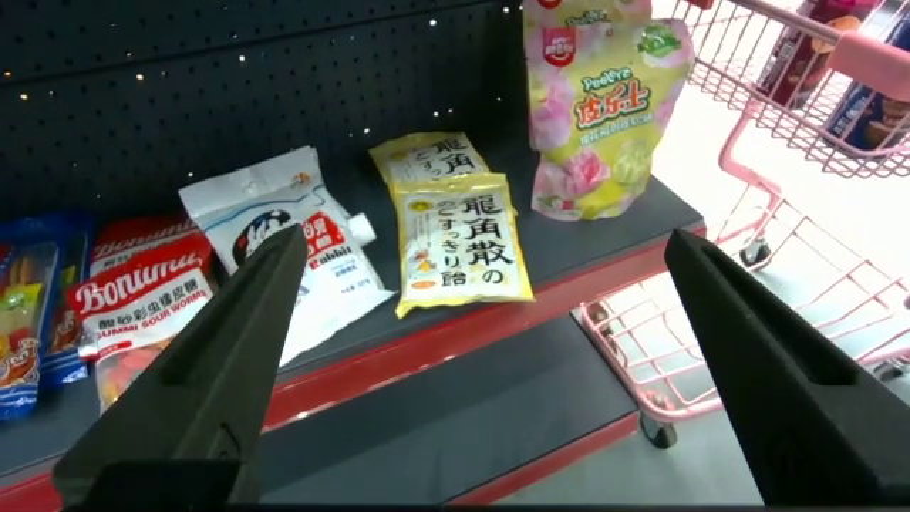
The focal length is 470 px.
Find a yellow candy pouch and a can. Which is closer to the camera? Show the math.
Yellow candy pouch: at (459, 249), depth ≈ 47.6 cm
Can: at (879, 114), depth ≈ 40.7 cm
Depths: 40.7 < 47.6
Closer: can
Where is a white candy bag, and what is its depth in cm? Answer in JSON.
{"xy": [245, 204], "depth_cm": 48.4}
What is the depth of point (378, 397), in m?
0.81
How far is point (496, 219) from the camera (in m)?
0.51
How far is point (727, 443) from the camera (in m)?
0.90
